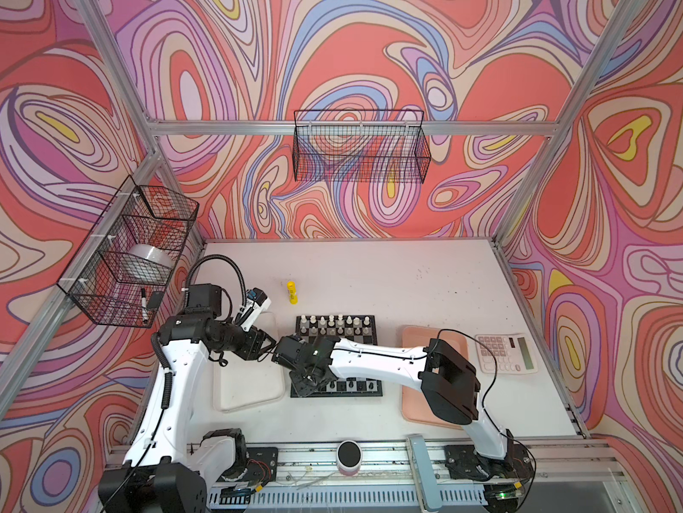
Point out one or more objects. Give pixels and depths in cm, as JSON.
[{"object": "grey blue rail bracket", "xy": [422, 474], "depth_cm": 69.0}, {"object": "yellow glue stick", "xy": [291, 285], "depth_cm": 98.5}, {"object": "black pink round speaker", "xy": [348, 454], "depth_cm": 71.8}, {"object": "clear tape roll", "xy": [158, 255], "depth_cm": 74.6}]
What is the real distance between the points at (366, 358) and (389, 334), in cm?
42.4
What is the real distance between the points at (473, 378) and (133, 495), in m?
0.530
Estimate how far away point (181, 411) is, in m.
0.435
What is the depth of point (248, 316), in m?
0.627
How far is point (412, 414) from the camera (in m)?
0.833
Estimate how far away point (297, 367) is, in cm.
65.2
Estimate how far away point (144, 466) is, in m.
0.386
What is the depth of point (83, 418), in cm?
68.9
